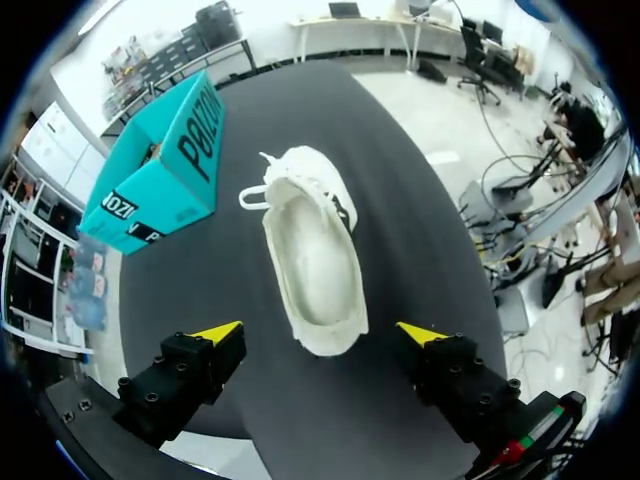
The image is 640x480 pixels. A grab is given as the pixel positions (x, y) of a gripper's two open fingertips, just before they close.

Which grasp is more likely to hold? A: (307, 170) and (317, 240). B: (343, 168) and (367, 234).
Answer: A

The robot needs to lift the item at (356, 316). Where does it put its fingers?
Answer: [[283, 310], [369, 291]]

